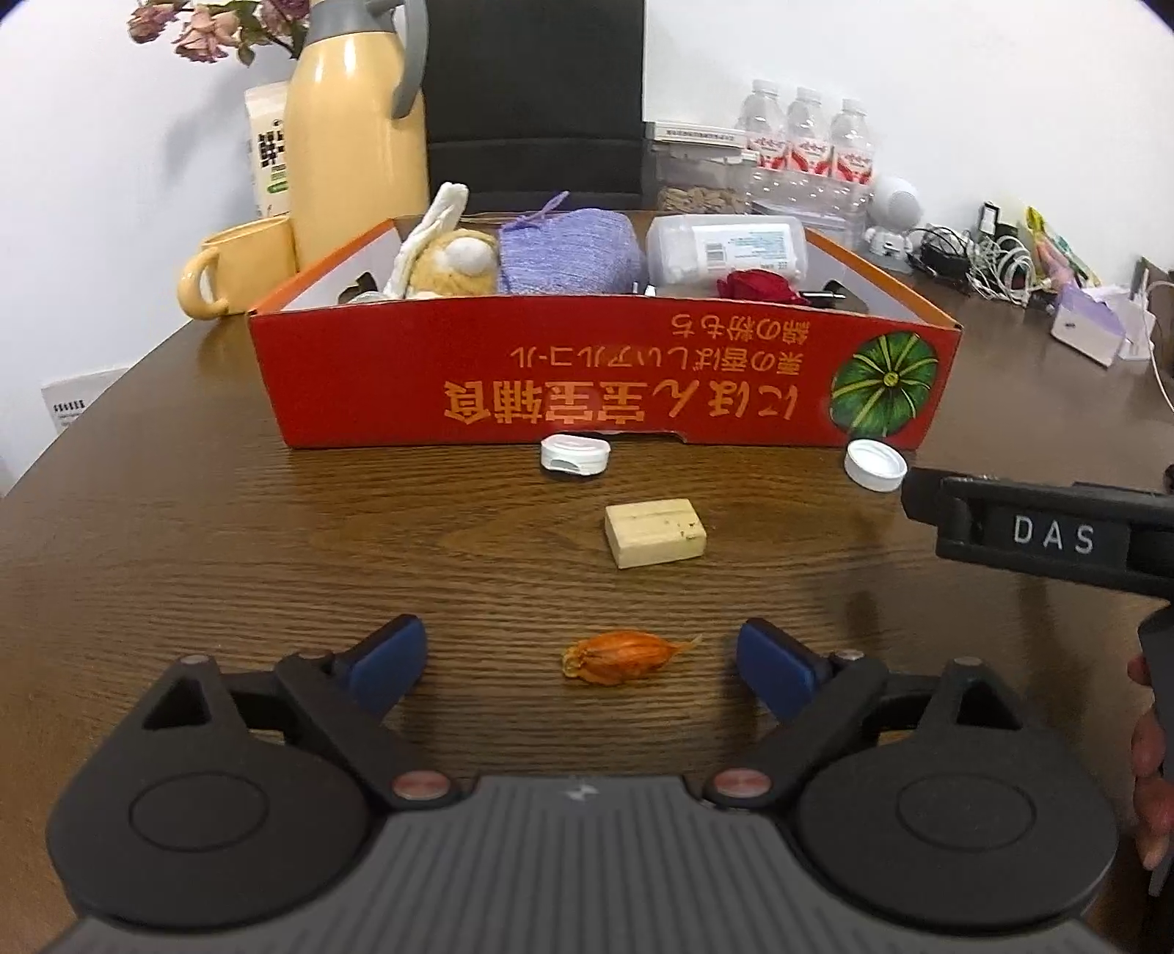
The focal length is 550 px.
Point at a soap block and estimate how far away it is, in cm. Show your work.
Position in the image: (654, 531)
Edges: (608, 538), (701, 525)
Apparent size = √((701 - 608)² + (538 - 525)²) = 94 px
Real size ≈ 3.3 cm
Depth = focal length × real size / apparent size = 550 × 3.3 / 94 = 19.3 cm
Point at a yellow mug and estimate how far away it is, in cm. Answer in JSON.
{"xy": [246, 260], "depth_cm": 40.1}
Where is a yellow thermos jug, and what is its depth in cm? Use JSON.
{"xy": [356, 147], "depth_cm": 37.5}
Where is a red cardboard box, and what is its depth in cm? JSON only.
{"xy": [495, 369], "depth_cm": 21.5}
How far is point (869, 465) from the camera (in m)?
0.22
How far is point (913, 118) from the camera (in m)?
0.53
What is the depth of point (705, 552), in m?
0.19
